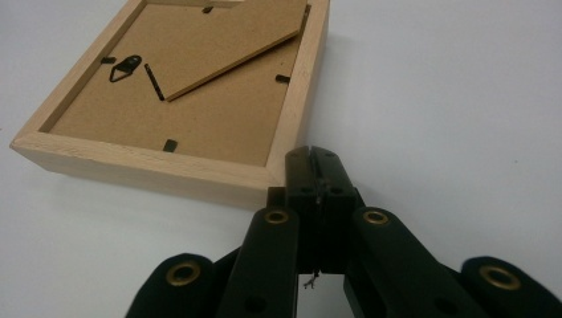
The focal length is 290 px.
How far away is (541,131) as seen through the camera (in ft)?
0.451

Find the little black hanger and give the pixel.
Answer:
(125, 66)

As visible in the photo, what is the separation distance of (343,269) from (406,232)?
0.022m

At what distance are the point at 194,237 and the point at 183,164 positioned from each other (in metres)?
0.034

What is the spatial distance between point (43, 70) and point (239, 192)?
18.5cm

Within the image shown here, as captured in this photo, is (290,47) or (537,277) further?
(290,47)

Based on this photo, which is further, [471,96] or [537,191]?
[471,96]

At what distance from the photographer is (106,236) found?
12.8 centimetres

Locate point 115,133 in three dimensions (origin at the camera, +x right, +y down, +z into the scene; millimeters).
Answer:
(-75, -12, 131)

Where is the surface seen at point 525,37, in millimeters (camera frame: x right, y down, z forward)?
(147, -72, 171)

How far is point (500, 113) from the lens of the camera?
0.145 m

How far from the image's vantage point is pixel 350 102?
0.512ft

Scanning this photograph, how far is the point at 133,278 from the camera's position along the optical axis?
118mm

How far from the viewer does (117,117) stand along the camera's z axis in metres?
0.136

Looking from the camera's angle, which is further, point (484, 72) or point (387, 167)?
point (484, 72)

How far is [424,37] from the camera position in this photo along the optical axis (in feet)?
0.586

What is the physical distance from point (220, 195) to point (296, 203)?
0.054 meters

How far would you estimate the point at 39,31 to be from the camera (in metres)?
0.217

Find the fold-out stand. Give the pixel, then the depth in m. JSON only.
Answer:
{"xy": [232, 40], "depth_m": 0.149}
